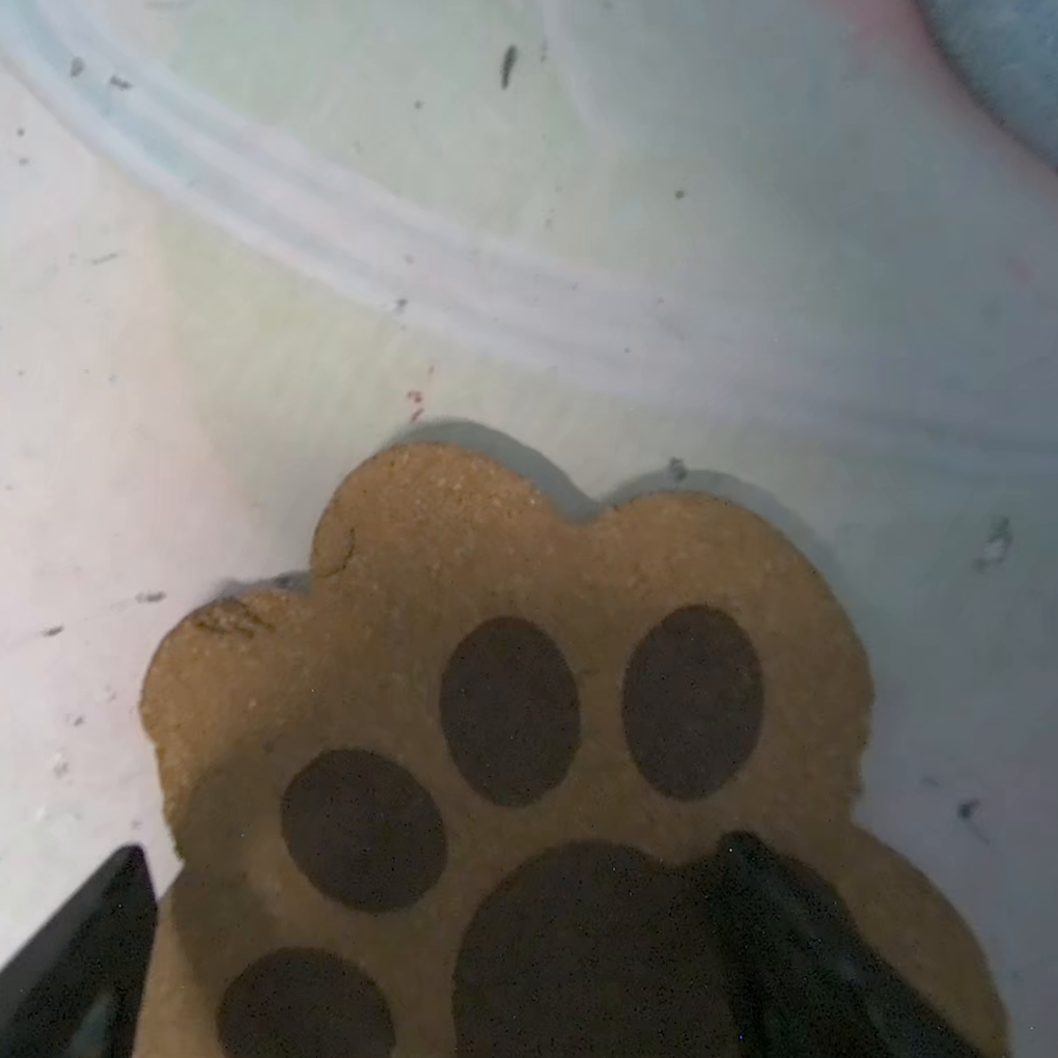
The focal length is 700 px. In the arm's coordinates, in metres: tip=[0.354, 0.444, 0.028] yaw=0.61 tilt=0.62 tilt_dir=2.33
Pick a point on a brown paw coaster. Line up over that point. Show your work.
Brown paw coaster: at (460, 740)
Spot straight below the gripper: (425, 845)
Offset right in the image: about 0.005 m
Offset up in the image: about 0.015 m
Image right, in the arm's axes = (cos(yaw), sin(yaw)) = (cos(0.61), sin(0.61)) = (0.820, 0.573)
Image up, in the arm's axes = (-sin(yaw), cos(yaw)) = (-0.573, 0.820)
Move = offset right * image right + offset up * image up = 0.005 * (0.820, 0.573) + 0.015 * (-0.573, 0.820) = (-0.004, 0.015) m
Goal = tip + move = (0.354, 0.444) + (-0.004, 0.015) = (0.350, 0.459) m
Length of the move = sqrt((-0.004)^2 + 0.015^2) = 0.016 m
Already lined up (within 0.02 m)? 0.016 < 0.02, so yes
